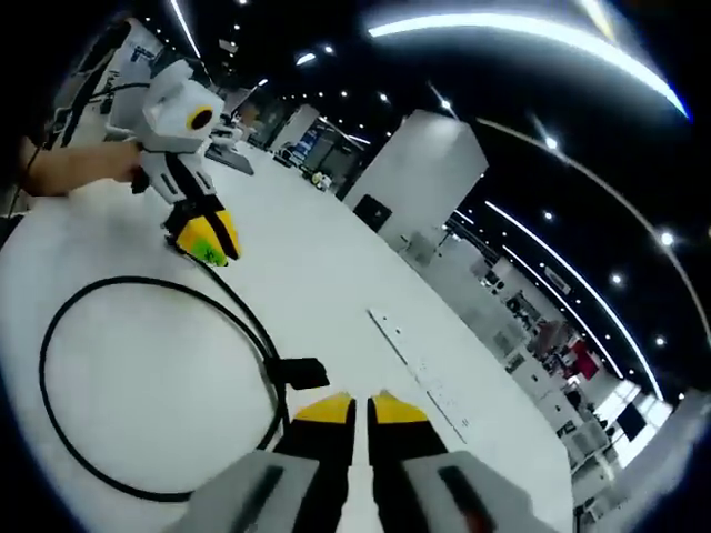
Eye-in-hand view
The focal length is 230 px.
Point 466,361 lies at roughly 20 inches from the camera.
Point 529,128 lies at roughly 70 inches from the camera.
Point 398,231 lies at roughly 113 inches from the camera.
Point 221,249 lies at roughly 7 inches from the camera.
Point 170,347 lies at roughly 5 inches from the camera.
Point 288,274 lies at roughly 13 inches from the camera.
